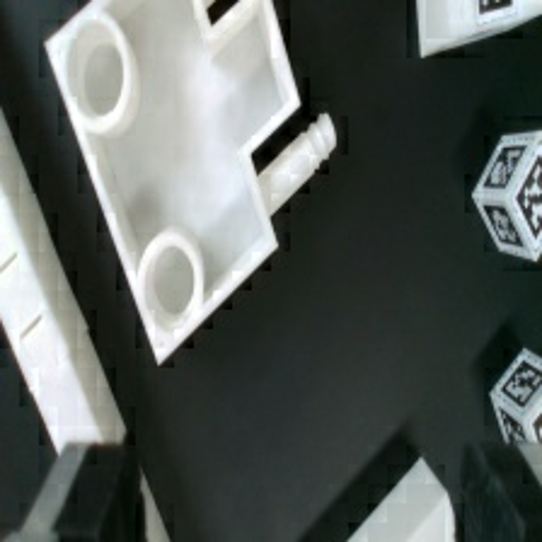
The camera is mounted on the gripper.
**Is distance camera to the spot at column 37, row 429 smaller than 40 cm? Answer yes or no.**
yes

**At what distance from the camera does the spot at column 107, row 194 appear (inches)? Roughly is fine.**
7 in

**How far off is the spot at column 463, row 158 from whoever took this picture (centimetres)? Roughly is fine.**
25 cm

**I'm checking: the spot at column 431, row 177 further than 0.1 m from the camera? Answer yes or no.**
yes

